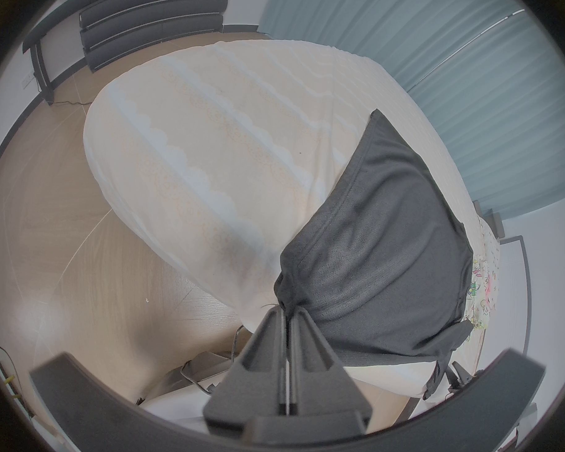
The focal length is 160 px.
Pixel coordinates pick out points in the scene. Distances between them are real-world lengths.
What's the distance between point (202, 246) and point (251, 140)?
4.1 in.
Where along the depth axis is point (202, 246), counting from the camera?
4.4 in.
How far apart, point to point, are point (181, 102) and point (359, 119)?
10.9 in.
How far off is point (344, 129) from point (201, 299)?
22.5 in.
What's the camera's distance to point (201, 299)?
17.9 in.
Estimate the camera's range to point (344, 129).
8.1 in.
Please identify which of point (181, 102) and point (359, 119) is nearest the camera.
Point (181, 102).
